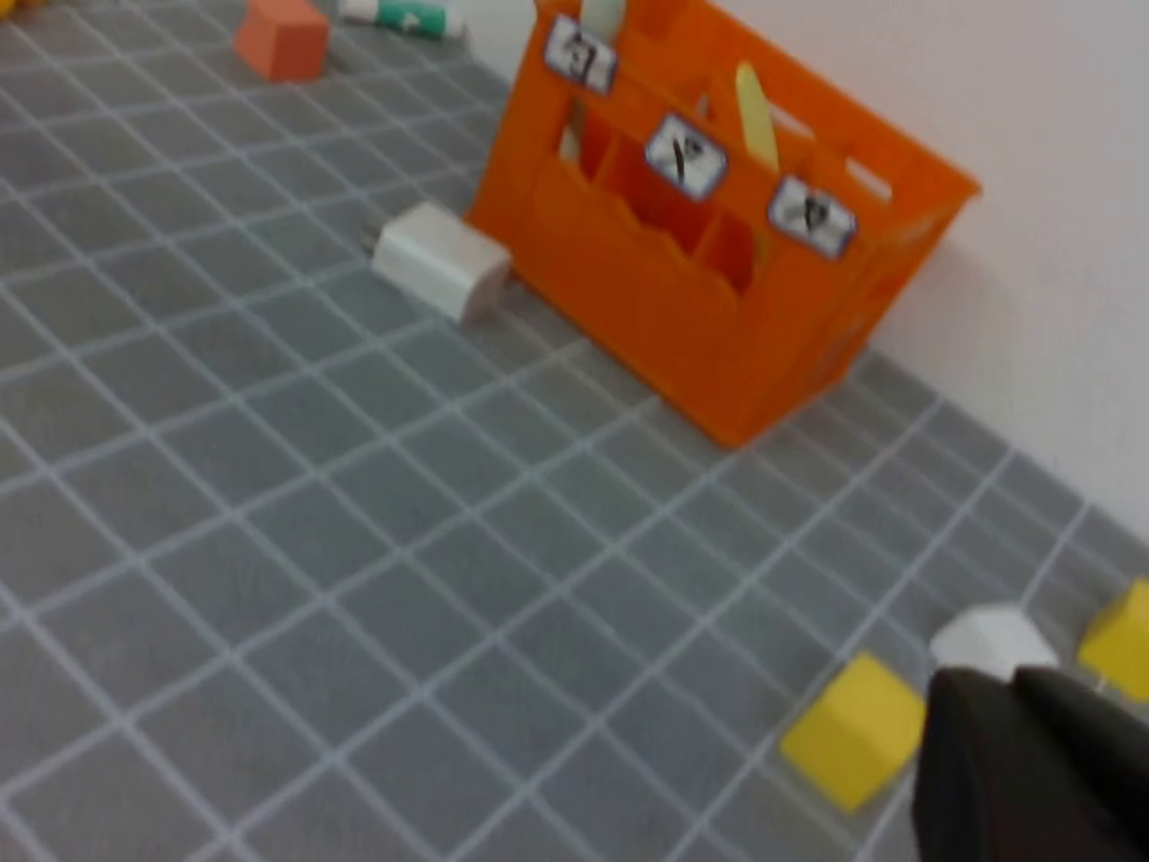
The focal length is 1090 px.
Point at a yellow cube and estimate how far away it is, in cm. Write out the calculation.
Location: (859, 731)
Edges: (813, 783), (904, 684)
Apparent size = sqrt((904 - 813)**2 + (783 - 684)**2) = 134 px
True size ~ 5.0 cm
Distance = focal length * true size / apparent size = 1090 * 5.0 / 134 = 40.7 cm
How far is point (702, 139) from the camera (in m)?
0.486
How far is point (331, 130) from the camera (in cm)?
60.2
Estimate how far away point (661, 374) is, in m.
0.537
